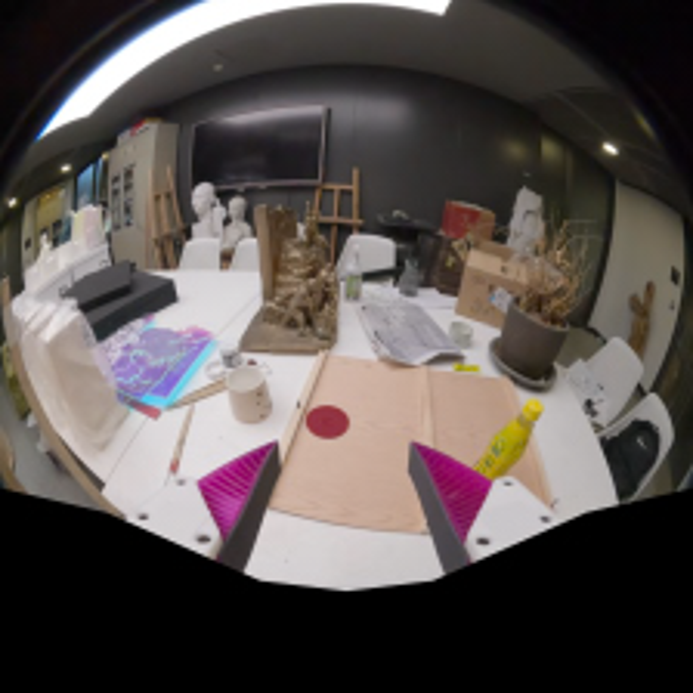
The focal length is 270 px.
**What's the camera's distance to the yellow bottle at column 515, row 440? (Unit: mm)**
About 325 millimetres.

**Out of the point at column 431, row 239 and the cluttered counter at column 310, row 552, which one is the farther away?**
The point at column 431, row 239.

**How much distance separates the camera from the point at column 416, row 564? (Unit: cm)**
Estimated at 30.3 centimetres.

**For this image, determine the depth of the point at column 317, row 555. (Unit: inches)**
Looks like 12.5 inches.

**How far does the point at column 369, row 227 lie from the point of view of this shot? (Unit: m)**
Around 2.474 metres.

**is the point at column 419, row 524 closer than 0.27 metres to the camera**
Nope.

